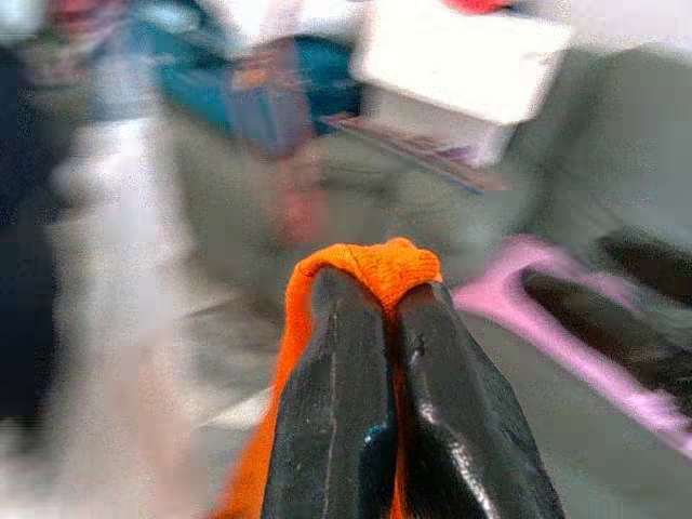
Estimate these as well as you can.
> What is the distance between the camera and the spot at pixel column 528, row 40? Use cm. Answer in JSON.
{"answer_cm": 84.3}
> What is the distance between the camera and the spot at pixel column 508, row 422? Use cm. Answer in JSON.
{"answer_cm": 6.1}
> Judging from the image, how far is the spot at pixel column 388, row 157 from the spot at pixel column 528, row 40? Use cm. Answer in JSON.
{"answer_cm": 34.8}
> Camera-to-spot at pixel column 136, row 483 range? Use cm. Answer in JSON.
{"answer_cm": 82.0}
> At what distance from the camera does the spot at pixel column 450, row 178 appear? Use cm. Answer in JSON.
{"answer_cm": 94.7}
> How far into the scene is the spot at pixel column 644, row 142, counting from the camera? Use cm. Answer in JSON.
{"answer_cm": 92.7}
> Find the distance between the spot at pixel column 388, row 157 and the camera. Use cm. Answer in JSON.
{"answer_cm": 95.3}
